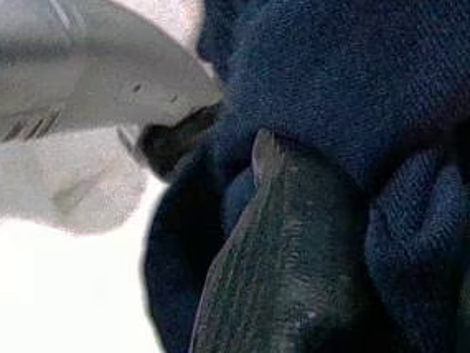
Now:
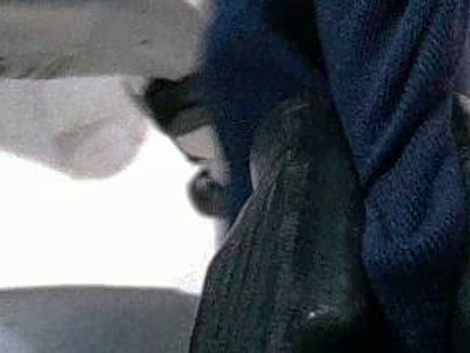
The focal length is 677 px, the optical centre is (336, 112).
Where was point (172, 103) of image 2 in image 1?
[170, 149]
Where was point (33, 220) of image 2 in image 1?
[39, 285]
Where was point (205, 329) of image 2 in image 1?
on the gripper
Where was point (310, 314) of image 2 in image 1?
on the gripper
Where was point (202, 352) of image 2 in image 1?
on the gripper
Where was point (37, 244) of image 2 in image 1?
[44, 311]
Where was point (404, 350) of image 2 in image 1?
on the gripper
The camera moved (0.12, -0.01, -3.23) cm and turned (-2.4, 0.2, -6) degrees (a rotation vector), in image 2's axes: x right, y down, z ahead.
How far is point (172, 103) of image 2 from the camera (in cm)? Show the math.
In image 1: (170, 149)
Lens distortion: small
With the camera's turn undone = (170, 149) rotated by (2.4, -0.2, 6) degrees = (166, 103)
Parallax in x = 166 − 172 = -6 px, too small to triangulate
Estimated depth ≈ 52.1 cm
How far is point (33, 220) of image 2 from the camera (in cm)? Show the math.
In image 1: (39, 285)
Lens distortion: small
With the camera's turn undone = (39, 285) rotated by (2.4, -0.2, 6) degrees = (24, 224)
Parallax in x = 24 − 33 = -9 px, too small to triangulate
Estimated depth ≈ 94.1 cm
